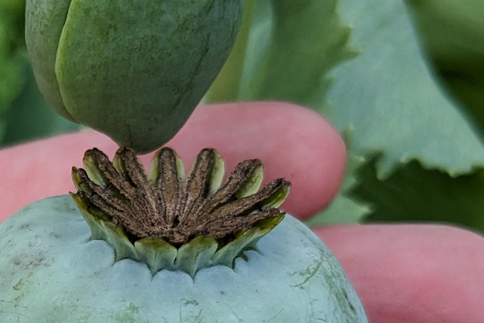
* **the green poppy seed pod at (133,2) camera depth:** 15.2 cm
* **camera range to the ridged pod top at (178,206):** 17.2 cm
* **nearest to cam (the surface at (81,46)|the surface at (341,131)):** the surface at (81,46)
